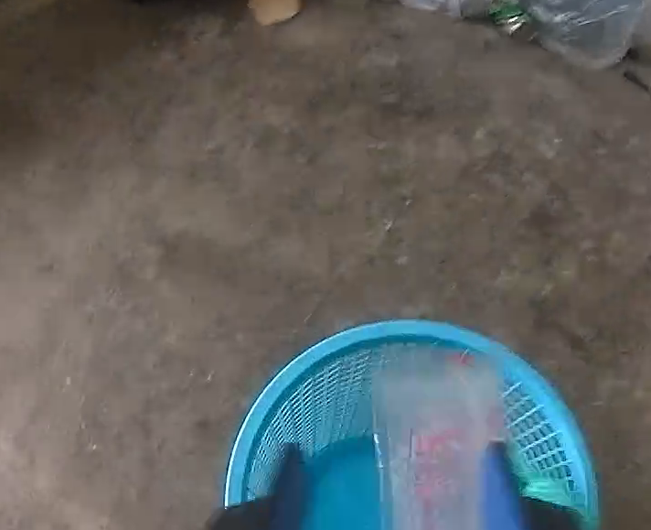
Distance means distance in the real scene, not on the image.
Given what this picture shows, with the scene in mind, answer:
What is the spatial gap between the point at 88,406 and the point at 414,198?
494 millimetres

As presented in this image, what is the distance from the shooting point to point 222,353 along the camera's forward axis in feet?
2.04

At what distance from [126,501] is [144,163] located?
43.9cm

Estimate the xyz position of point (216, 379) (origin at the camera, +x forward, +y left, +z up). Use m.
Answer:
(0.607, 0.122, -0.124)

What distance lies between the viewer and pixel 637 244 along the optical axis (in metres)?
0.78

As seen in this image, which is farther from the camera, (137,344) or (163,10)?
(163,10)

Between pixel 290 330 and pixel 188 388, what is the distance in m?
0.13

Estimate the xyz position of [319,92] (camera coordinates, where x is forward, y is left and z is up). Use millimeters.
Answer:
(845, 13, 266)

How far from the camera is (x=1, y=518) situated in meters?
0.50

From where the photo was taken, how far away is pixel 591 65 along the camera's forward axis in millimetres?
1007

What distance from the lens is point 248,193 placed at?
0.73 metres

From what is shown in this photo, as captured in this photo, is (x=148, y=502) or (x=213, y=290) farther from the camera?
(x=213, y=290)

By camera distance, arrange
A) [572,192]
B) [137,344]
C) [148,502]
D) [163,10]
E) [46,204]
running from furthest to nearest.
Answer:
[163,10] → [572,192] → [46,204] → [137,344] → [148,502]

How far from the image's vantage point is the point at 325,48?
2.963 ft

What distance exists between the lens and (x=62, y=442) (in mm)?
548

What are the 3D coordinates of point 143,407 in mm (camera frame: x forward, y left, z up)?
(580, 202, -151)

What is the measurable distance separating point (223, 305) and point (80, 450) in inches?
9.27

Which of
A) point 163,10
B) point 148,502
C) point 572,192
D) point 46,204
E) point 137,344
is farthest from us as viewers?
point 163,10

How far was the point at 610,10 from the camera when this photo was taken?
901mm

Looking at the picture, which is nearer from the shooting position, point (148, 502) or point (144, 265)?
point (148, 502)

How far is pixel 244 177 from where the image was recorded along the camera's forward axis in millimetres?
747

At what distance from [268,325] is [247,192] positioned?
0.19 meters

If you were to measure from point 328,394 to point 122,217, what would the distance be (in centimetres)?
39.4
